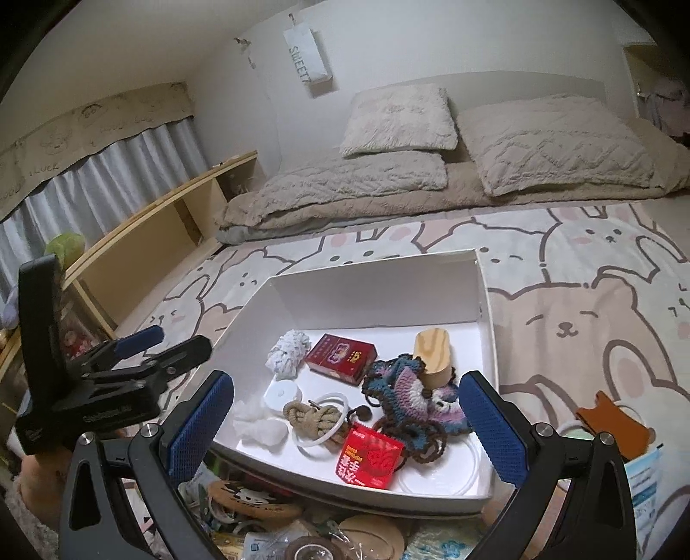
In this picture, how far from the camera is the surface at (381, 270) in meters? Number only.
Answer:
0.338
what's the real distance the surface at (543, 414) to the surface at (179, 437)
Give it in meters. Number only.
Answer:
0.309
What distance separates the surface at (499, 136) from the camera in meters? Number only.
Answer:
0.590
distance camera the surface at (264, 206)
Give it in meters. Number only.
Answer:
0.829
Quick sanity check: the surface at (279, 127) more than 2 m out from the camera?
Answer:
No.
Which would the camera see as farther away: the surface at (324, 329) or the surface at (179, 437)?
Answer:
surface at (324, 329)
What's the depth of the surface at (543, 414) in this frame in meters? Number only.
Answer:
0.206
